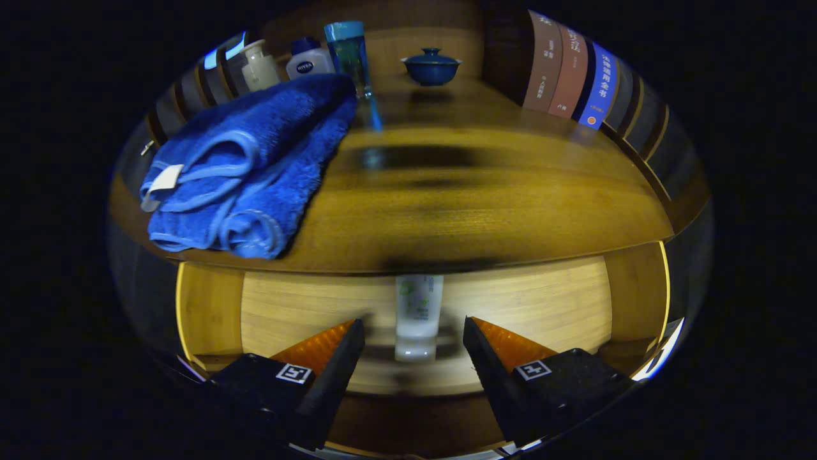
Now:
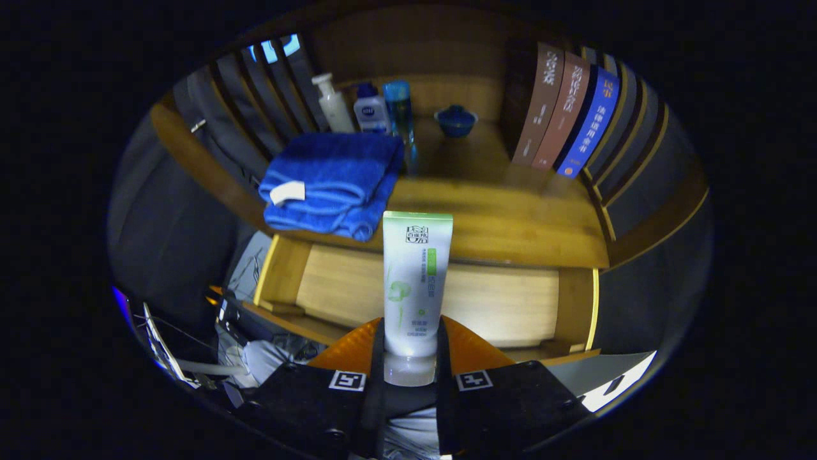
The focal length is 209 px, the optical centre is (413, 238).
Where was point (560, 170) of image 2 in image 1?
[582, 119]
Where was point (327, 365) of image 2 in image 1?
on the gripper
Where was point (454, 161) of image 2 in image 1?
[437, 105]
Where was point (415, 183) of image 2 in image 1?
[381, 133]
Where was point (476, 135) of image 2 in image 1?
[460, 88]
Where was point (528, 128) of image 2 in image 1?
[539, 63]
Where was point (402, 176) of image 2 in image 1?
[356, 129]
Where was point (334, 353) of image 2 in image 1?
on the gripper
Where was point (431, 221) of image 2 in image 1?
moved
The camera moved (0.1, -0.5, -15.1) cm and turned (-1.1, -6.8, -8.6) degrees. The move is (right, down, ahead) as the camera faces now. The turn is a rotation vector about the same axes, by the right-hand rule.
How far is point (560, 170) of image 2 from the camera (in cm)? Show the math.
Same point in image 1: (582, 119)
Lens distortion: too large to triangulate
Depth ≈ 26.9 cm
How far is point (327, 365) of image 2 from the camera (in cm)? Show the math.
Same point in image 1: it moves with the camera, so can't triangulate
Depth ≈ 7.1 cm
